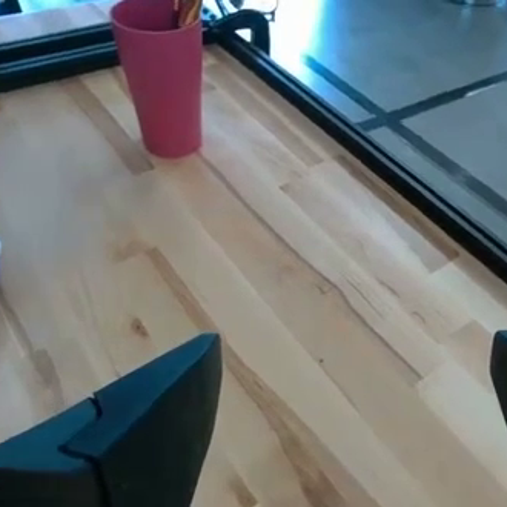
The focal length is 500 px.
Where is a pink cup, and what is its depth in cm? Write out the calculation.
Position in the image: (159, 46)
Opposite edges: (126, 79), (200, 79)
Size in pixels = 200 - 126 = 74 px
True size: about 6.4 cm
Depth = focal length * true size / size in pixels = 500 * 6.4 / 74 = 43.2 cm
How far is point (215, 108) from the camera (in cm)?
56.4
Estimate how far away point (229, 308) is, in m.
0.39
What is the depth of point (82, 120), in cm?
52.6
